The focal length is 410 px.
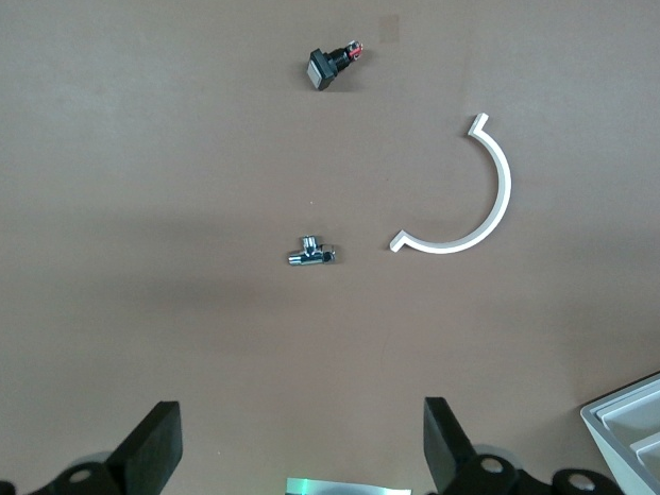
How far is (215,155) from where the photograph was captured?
52.2 cm

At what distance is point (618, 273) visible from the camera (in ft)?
1.728

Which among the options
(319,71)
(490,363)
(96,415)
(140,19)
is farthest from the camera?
(96,415)

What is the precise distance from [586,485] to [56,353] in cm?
69.2

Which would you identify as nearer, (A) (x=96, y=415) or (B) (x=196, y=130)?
(B) (x=196, y=130)

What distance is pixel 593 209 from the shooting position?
1.676ft

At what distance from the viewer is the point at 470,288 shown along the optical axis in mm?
542

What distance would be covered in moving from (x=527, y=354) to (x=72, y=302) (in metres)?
0.640

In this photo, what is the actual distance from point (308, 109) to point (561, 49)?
11.85 inches

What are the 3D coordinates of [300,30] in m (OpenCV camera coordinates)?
(-0.035, -0.255, 0.484)

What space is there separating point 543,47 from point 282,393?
0.557 m

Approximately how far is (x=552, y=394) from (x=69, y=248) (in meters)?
0.700

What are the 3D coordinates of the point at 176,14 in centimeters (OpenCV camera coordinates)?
(-18.1, -27.6, 48.7)

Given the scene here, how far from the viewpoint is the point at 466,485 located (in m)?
0.095

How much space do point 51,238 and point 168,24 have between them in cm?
32.3

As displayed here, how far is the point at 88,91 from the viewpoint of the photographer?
51.3cm

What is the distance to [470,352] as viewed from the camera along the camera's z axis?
562 millimetres

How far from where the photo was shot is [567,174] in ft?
1.652

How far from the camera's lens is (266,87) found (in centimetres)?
50.1

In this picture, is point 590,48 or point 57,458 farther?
point 57,458

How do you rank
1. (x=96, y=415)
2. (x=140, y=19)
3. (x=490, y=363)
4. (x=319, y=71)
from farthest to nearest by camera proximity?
(x=96, y=415), (x=490, y=363), (x=140, y=19), (x=319, y=71)

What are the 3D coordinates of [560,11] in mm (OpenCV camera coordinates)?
(261, -268, 465)
